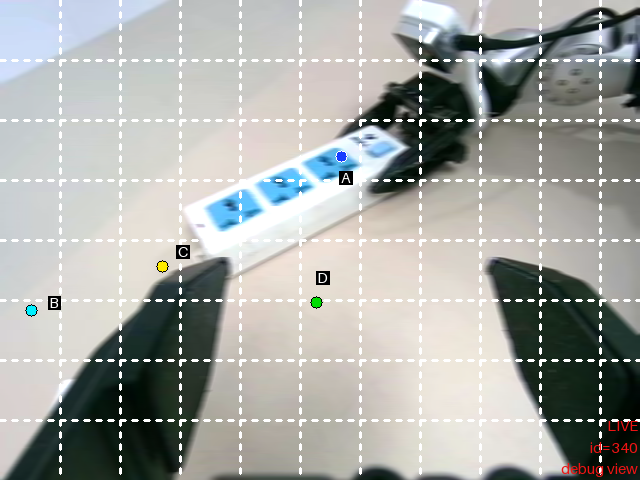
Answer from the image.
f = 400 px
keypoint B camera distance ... 28.9 cm
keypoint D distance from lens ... 26.8 cm
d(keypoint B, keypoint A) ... 26.4 cm
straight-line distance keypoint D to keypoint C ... 12.6 cm
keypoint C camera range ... 30.4 cm
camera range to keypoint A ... 32.1 cm
